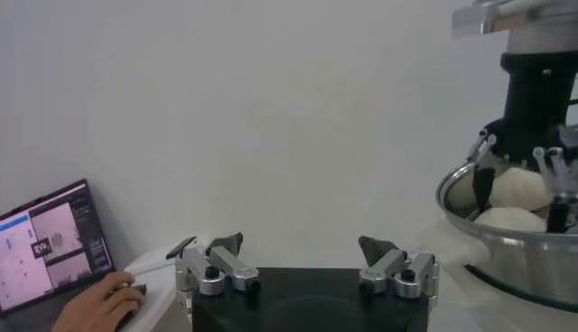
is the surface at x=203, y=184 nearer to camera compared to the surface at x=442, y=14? nope
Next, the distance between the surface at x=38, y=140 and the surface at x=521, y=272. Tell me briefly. Straight line: 38.6 inches.
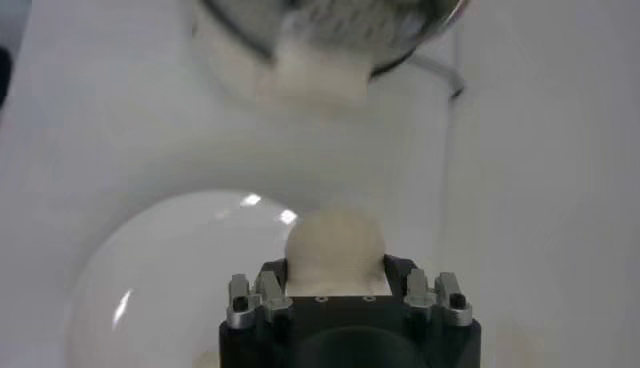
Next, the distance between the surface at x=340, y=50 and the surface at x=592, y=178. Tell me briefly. Straight line: 12.3 inches.
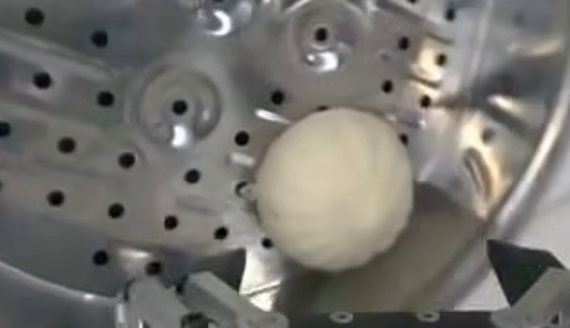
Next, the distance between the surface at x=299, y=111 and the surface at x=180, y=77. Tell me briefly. Straight line: 2.3 inches.
